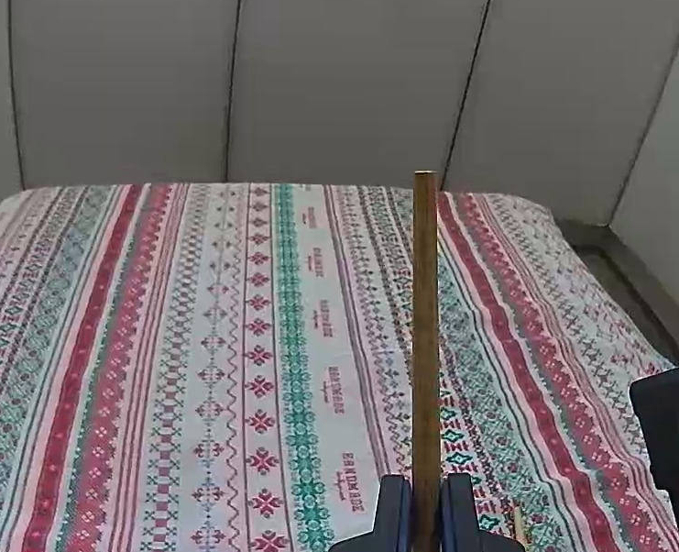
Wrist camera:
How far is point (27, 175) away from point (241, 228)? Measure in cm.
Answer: 68.8 centimeters
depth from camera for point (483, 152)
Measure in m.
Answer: 1.034 meters
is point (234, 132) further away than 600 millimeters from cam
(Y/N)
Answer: Y
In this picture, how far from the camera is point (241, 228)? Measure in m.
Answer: 0.504 meters
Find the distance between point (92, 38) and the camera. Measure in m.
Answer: 0.821 meters
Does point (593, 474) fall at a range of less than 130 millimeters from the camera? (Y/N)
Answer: N
